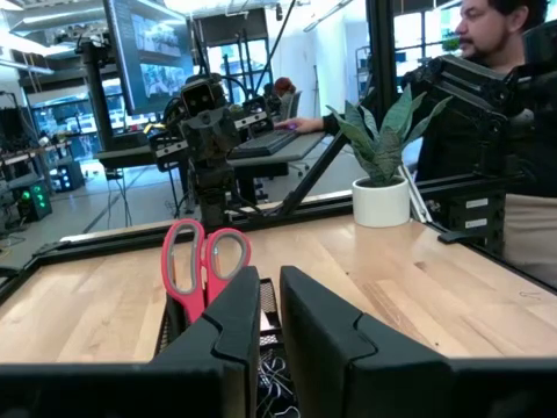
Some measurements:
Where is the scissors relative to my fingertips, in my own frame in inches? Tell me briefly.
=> About 1.4 inches to the left, 4.3 inches down and 6.4 inches forward.
